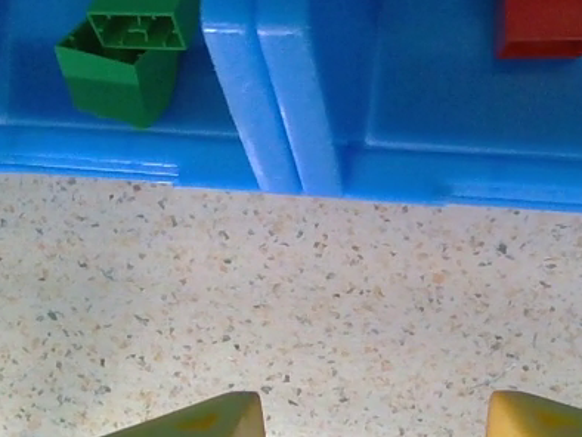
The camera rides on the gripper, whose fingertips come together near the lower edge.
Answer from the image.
Tell me the sideways offset of the divider at <276, 9> relative to the end effector. I need it in cm. 1.9 centimetres left.
Along the gripper's forward direction, how far do the fingertips have left to the divider at <276, 9> in cm? 5.1 centimetres.
Measure how far the divider at <276, 9> sits above or below the gripper's centerline in the wrist view. I need it in cm. 5.7 centimetres up.
